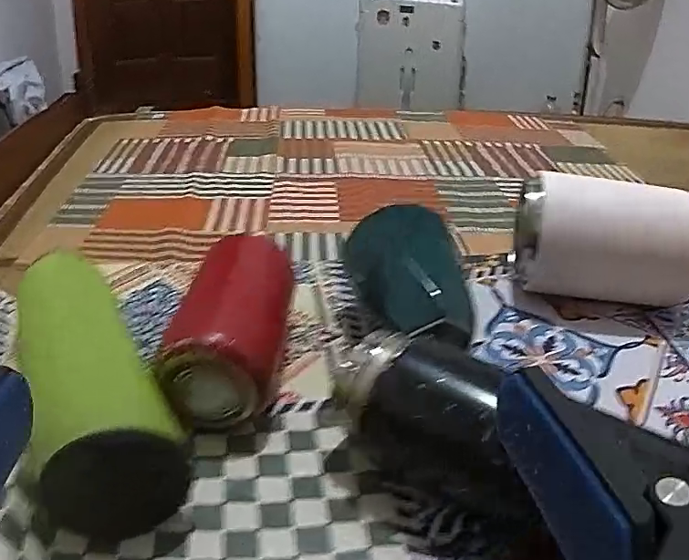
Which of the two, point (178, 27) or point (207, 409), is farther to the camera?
point (178, 27)

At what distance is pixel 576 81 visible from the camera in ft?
7.316

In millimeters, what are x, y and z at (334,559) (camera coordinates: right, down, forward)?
(-1, 116, 211)

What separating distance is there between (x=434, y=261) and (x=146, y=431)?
0.585 feet

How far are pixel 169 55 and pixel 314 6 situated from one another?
95.5 centimetres

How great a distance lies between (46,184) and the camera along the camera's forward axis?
3.121 ft

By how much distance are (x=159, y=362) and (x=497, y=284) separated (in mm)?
250

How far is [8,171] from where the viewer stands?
877mm

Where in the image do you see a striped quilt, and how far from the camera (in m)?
[311,181], 1.002 m

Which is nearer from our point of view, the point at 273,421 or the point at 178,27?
the point at 273,421

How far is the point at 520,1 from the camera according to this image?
203.0 cm

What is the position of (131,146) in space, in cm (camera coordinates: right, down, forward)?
(-45.9, -28.6, 113.0)

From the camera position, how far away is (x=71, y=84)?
2566 mm

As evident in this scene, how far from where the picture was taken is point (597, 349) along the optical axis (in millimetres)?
335

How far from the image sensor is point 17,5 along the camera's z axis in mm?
1918

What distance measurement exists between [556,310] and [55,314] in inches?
12.28

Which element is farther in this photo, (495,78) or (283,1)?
(495,78)

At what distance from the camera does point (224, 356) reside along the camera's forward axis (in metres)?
0.245
